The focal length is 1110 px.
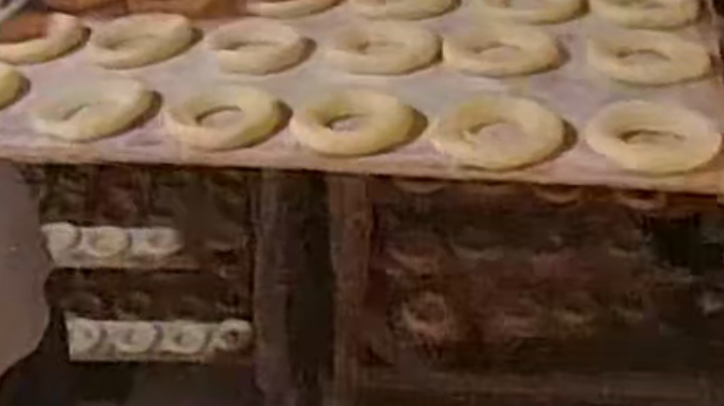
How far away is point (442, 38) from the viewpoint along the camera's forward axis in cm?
83.4

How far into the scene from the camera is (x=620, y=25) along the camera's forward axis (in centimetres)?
85.7

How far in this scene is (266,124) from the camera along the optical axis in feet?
2.447

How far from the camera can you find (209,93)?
0.796m

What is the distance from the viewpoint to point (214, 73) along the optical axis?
0.814 metres

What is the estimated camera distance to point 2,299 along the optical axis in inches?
41.43

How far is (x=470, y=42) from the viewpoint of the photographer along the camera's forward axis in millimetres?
826

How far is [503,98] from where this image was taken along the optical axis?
0.748 meters

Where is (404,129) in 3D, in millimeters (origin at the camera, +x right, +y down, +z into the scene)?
(27, -49, 734)

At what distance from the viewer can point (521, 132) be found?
71.6 cm

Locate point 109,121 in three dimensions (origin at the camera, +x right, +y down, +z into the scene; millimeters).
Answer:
(-181, -59, 790)

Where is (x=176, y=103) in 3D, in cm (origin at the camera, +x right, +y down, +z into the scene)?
(-13.4, -7.2, 79.6)
